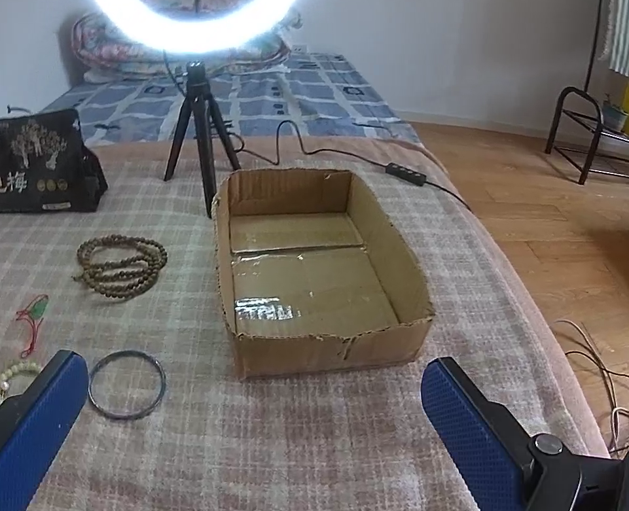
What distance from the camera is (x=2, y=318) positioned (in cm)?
33.2

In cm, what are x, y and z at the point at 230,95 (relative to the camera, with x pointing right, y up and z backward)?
(-21.9, 43.1, -101.1)

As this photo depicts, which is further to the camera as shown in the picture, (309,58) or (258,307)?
(309,58)

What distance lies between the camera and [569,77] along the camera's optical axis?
1761 millimetres

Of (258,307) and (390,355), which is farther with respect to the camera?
(258,307)

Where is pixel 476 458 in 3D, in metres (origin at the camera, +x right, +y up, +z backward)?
(0.039, -0.046, -0.079)

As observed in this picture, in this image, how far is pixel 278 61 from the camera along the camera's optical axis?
1.224 meters

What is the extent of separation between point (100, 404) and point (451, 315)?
349 mm

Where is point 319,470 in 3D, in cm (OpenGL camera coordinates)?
(0.8, -16.0, -27.0)

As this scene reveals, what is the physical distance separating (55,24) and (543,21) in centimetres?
218.1

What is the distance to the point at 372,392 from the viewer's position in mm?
329

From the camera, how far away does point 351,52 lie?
1.676m

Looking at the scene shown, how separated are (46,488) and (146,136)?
70.7cm

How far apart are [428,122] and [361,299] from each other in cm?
175.5

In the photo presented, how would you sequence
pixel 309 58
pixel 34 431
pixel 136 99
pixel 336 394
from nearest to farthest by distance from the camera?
pixel 34 431 < pixel 336 394 < pixel 136 99 < pixel 309 58

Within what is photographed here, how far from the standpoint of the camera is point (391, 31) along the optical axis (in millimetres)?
1625

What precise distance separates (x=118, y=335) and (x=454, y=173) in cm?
141.2

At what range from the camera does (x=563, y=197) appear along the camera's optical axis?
4.663ft

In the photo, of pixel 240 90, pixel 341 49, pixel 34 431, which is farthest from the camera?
pixel 341 49

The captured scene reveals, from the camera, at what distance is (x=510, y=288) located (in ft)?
1.472

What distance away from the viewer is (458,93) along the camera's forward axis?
183.3 cm

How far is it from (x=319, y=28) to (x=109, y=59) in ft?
3.089

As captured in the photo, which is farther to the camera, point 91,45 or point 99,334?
point 91,45
